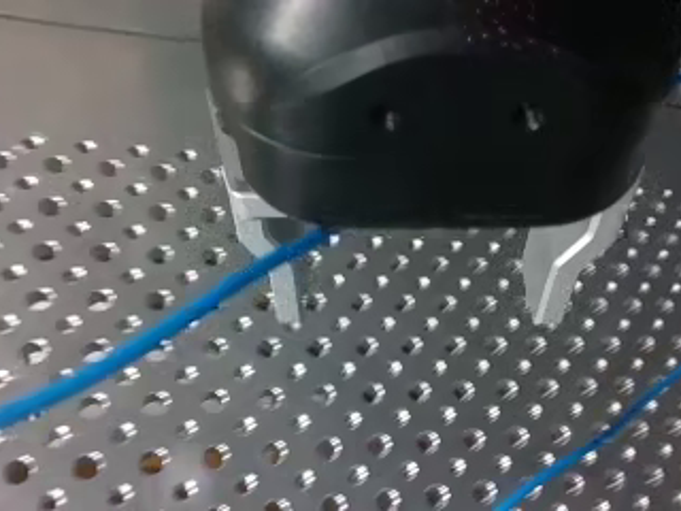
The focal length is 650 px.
With the surface at (18, 390) set to zero depth, the surface at (145, 84) sits at 3 inches.
From the camera's viewpoint, the closer of the surface at (60, 126) and the surface at (24, 426) is the surface at (24, 426).
Between the surface at (24, 426) and the surface at (479, 426), the distance is 6 inches.
The camera is separated from the surface at (326, 465) by 9 inches.
